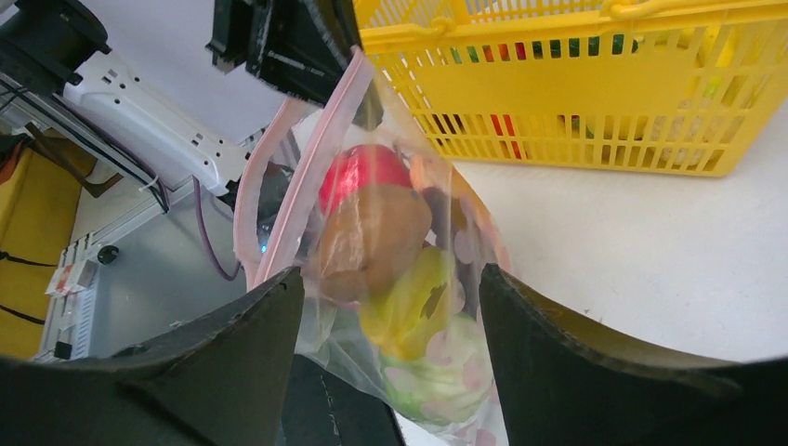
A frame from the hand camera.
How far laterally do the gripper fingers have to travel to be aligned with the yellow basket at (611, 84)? right: 20.6 cm
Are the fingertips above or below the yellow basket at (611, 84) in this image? below
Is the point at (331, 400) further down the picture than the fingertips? yes
